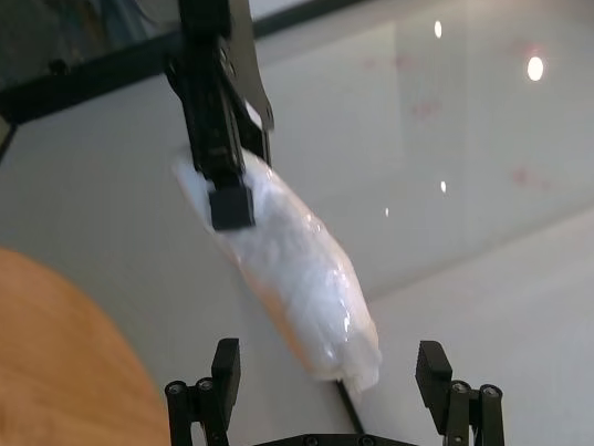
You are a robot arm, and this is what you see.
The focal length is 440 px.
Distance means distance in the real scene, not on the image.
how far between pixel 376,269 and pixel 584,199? About 44 centimeters
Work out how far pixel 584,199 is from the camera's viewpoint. About 87 centimeters
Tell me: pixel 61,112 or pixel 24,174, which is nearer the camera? Pixel 24,174
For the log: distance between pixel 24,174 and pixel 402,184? About 145 centimeters
